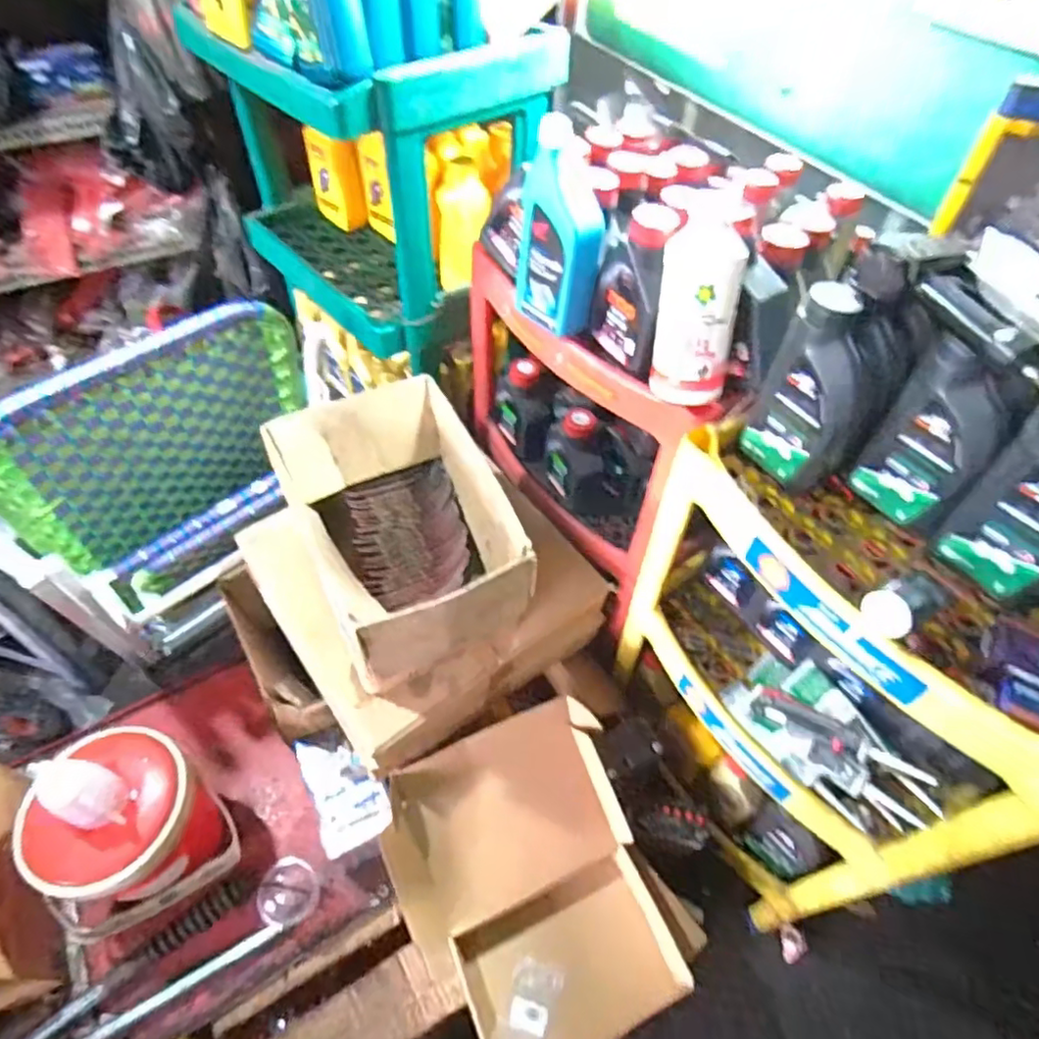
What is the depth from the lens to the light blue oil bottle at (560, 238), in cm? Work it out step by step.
Edges: (570, 120), (553, 334)
Actual size parallel to the image plane ≈ 27.4 cm
Size in the image = sqrt((570 - 553)^2 + (334 - 120)^2) = 215 px
Focal length ≈ 620 px
Distance = focal length * actual size / size in the image = 620 * 27.4 / 215 = 79.0 cm
